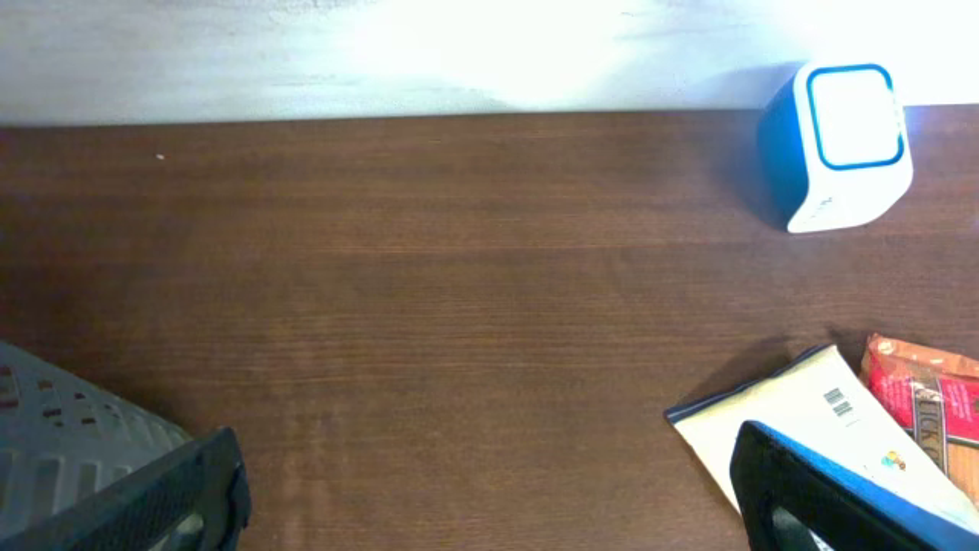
Input: Left of the end effector or right of it, where's the long spaghetti packet located at (920, 377)?
Output: right
Input: How much more forward travel do the fingers need to be level with the long spaghetti packet located at (920, 377)? Use m.
Output: 0.222 meters
